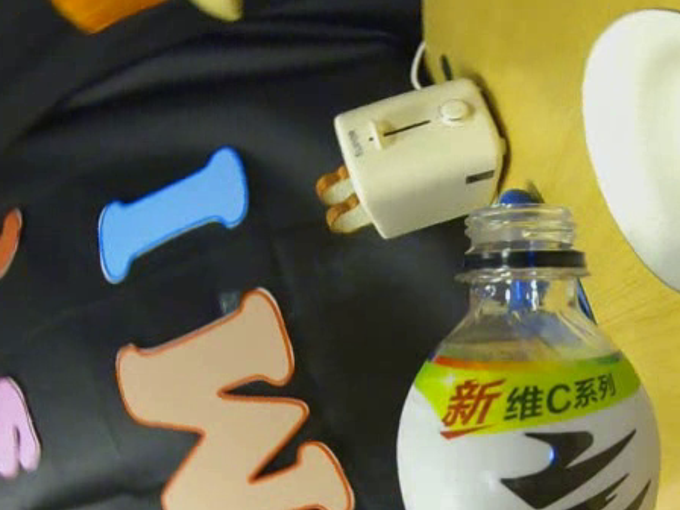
the surface at (541, 314)/the surface at (289, 120) closer to camera ... The surface at (541, 314)
depth at the surface at (198, 348) ... 28 in
closer: the surface at (342, 416) or the surface at (272, 213) ... The surface at (342, 416)
estimated depth of the surface at (352, 489) ... 23 in
